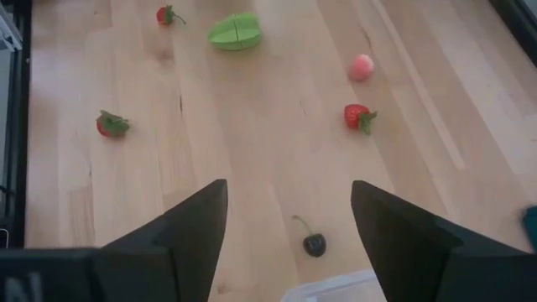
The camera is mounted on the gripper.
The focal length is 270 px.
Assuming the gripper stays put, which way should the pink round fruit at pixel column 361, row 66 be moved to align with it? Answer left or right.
left
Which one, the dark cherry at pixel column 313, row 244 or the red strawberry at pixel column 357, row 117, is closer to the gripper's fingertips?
the dark cherry
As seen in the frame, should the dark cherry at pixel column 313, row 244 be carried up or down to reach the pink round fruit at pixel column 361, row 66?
up
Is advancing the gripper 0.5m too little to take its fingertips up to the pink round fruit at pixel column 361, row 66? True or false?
false
